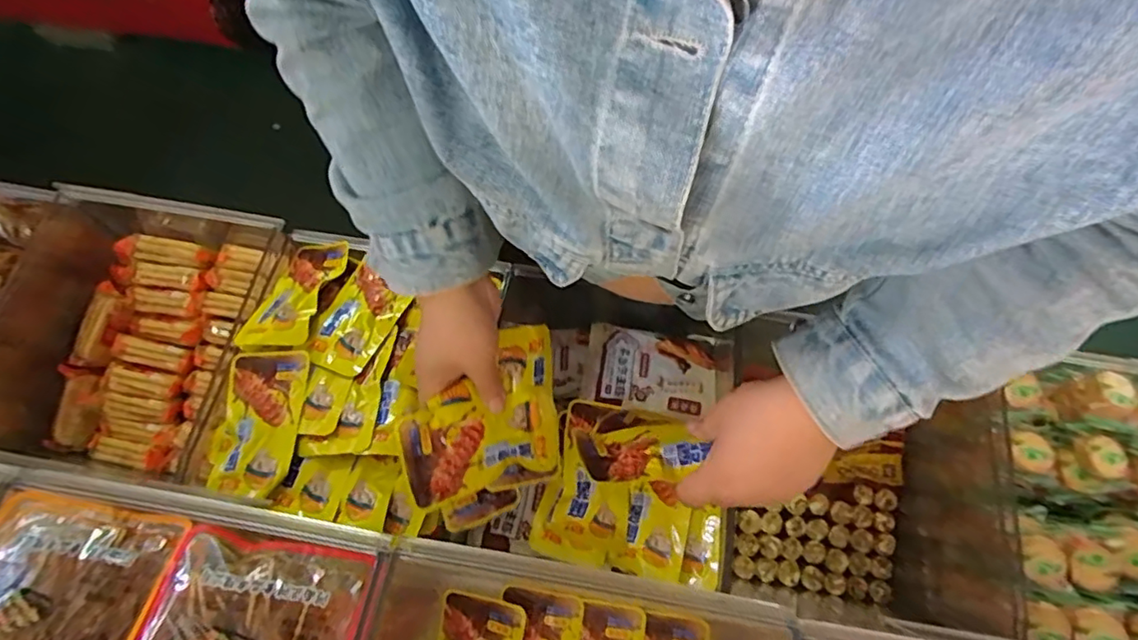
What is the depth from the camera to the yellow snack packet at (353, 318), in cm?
58.9
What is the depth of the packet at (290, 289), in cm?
59.7
